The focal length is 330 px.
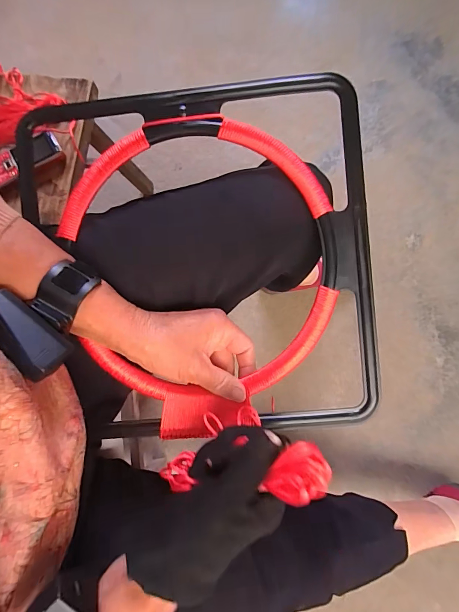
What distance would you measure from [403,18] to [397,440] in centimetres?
121.7

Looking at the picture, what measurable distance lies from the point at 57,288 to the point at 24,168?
16.3 cm

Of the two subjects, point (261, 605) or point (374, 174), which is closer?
point (261, 605)

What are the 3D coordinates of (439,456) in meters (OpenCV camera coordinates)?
(0.467, 0.332, 0.737)

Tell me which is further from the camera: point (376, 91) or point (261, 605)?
point (376, 91)

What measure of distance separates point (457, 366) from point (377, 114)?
2.344ft

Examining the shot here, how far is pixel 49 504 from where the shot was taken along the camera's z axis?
244 millimetres

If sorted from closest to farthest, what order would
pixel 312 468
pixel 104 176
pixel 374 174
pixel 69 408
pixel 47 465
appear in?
1. pixel 312 468
2. pixel 47 465
3. pixel 69 408
4. pixel 104 176
5. pixel 374 174

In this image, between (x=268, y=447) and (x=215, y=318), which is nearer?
(x=268, y=447)

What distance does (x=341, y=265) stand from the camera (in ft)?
1.044

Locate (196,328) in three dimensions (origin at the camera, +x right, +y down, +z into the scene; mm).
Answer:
(-30, 20, 301)

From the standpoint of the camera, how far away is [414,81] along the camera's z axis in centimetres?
96.0

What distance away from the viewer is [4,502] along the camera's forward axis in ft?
0.762

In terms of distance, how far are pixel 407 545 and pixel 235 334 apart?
513mm

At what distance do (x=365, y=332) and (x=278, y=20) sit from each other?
51.67 inches

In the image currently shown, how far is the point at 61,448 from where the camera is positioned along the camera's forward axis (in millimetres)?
264

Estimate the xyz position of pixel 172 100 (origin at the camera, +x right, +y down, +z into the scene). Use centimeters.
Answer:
(-5.5, -19.6, 31.5)

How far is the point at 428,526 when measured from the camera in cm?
57.3

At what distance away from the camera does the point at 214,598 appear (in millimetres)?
366

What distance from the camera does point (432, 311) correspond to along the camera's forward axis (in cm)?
80.6

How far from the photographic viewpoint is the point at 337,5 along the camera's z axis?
3.437 feet

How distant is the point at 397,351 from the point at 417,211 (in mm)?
369

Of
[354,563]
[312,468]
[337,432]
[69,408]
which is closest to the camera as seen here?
[312,468]
